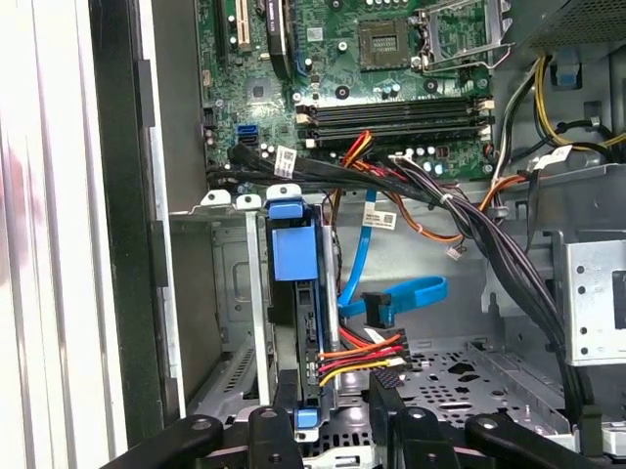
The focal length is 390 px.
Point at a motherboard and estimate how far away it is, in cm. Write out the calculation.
Pixel: (303, 75)
Endpoints: (201, 89), (489, 89)
Size in pixels = 489 − 201 = 288 px
Physical size ≈ 24.4 cm
Distance from the camera = focal length × physical size ÷ size in pixels = 390 × 24.4 ÷ 288 = 33.0 cm
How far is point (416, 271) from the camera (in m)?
0.35
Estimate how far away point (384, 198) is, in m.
0.30
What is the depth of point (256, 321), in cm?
19.9
